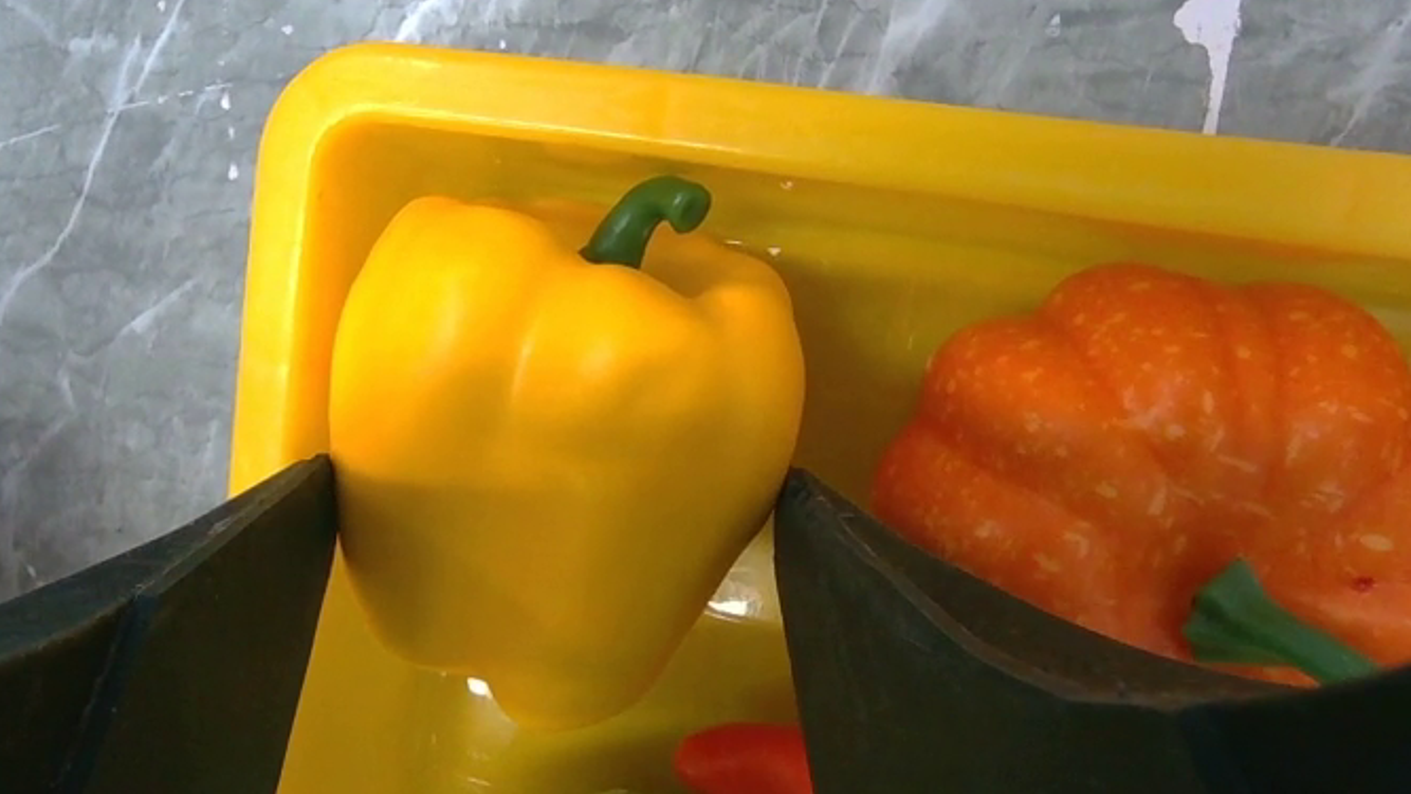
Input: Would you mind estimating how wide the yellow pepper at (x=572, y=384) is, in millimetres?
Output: 68
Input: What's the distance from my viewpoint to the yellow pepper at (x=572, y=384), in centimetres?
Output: 12.0
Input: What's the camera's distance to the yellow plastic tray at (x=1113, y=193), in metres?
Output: 0.113
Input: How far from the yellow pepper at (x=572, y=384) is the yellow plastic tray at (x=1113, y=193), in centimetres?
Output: 7.2
